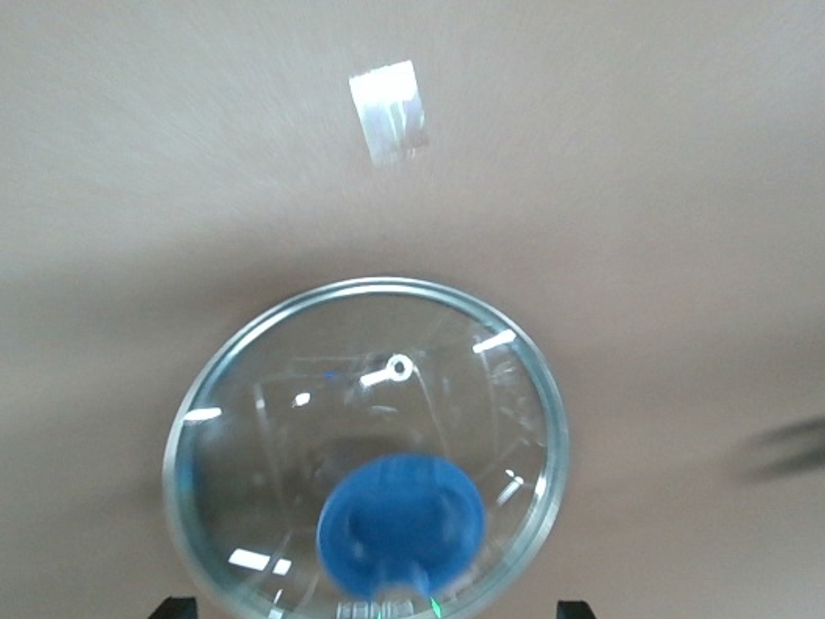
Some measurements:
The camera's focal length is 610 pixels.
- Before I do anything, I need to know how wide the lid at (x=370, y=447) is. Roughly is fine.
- 0.18 m
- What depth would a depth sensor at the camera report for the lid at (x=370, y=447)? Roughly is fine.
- 0.27 m
